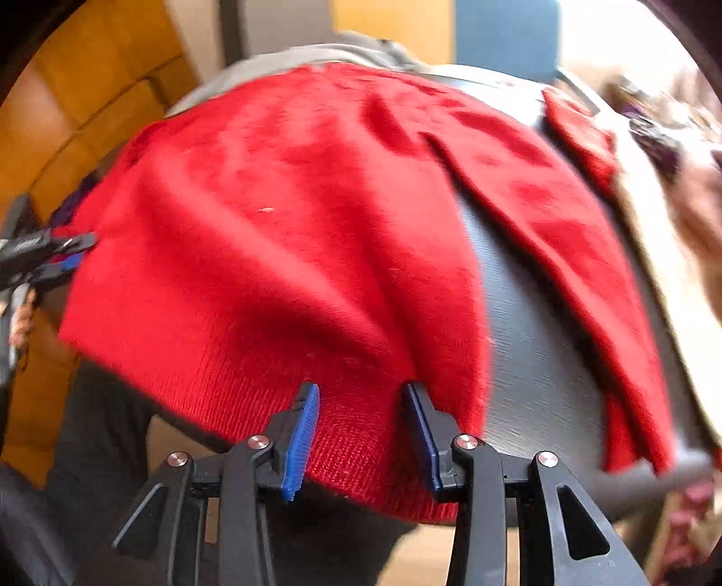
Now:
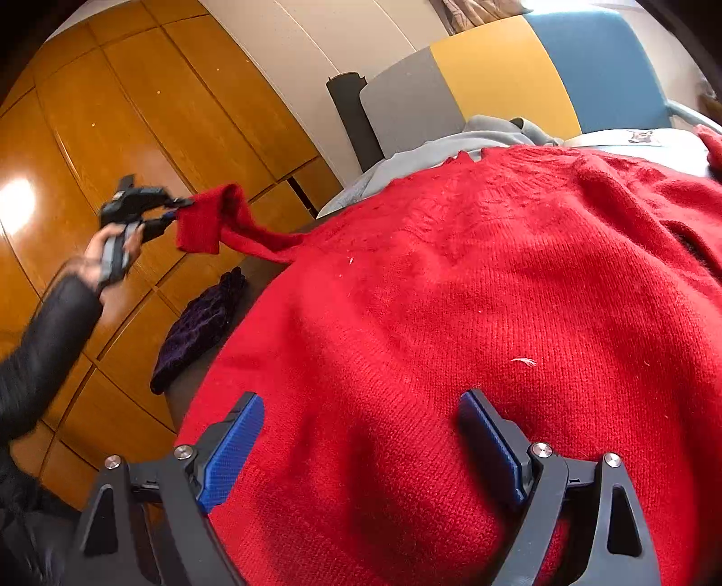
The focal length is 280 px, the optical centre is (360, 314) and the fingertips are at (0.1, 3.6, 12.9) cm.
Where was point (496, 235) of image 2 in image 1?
[282, 133]
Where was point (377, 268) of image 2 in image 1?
[200, 157]
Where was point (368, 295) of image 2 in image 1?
[192, 174]
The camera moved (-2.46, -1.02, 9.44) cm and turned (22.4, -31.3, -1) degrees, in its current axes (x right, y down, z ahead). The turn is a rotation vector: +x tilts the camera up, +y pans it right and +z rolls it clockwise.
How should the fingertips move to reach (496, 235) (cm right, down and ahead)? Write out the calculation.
Match in image 1: (282, 133)
Lens distortion: too large to triangulate
Estimated depth ~ 18.1 cm
Right of the camera ~ 9.9 cm
Down from the camera ~ -5.8 cm
Offset = (right, down, depth) - fingertips = (9.9, -5.8, 18.1) - (0.1, 3.6, 12.9) = (9.8, -9.4, 5.2) cm
Would closing now pinch that exact spot? no
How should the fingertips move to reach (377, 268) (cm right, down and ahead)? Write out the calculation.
Match in image 1: (200, 157)
Lens distortion: too large to triangulate
Estimated depth ~ 24.0 cm
Right of the camera = (x - centre x) * depth / focal length = (377 - 360) * 24.0 / 280 = 1.5 cm
Down from the camera = (y - centre y) * depth / focal length = (268 - 314) * 24.0 / 280 = -3.9 cm
Offset = (right, down, depth) - fingertips = (1.5, -3.9, 24.0) - (0.1, 3.6, 12.9) = (1.4, -7.5, 11.1) cm
Would closing now pinch that exact spot? no
